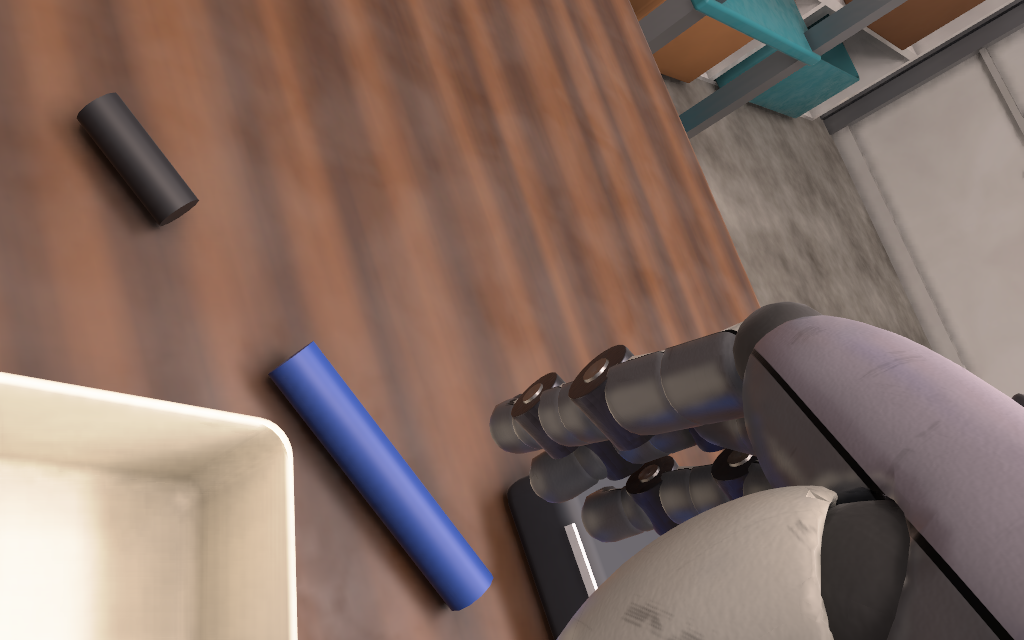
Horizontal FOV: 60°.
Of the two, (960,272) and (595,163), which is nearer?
(595,163)

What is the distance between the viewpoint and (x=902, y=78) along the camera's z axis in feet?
12.268

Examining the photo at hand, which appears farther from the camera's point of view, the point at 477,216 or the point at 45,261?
the point at 477,216

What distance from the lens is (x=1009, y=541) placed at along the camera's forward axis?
6.7 cm

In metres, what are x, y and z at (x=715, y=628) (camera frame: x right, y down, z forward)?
(0.017, 0.026, 0.076)

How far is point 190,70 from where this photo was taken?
35.4cm

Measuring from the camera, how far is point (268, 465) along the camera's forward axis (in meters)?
0.252

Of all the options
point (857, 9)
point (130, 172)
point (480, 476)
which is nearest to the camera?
point (130, 172)

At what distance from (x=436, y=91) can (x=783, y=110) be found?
325.3cm

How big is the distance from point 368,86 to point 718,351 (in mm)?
342

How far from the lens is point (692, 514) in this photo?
0.172 m

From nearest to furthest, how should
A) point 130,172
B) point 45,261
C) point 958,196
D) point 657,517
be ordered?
point 657,517 → point 45,261 → point 130,172 → point 958,196

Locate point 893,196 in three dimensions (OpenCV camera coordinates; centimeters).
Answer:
(163.2, -52.8, 382.5)

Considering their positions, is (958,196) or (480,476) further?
(958,196)

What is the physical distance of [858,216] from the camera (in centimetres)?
374.3

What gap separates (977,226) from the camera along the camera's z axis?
3621 millimetres

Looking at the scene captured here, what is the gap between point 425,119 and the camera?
454 mm

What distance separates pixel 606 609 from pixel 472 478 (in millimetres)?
293

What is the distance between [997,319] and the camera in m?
3.585

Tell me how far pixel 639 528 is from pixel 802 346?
8.8cm

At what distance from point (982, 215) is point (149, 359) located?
3906 mm

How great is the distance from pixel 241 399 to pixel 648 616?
25.2cm

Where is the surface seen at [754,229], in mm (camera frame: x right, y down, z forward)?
(773, -288, 2851)
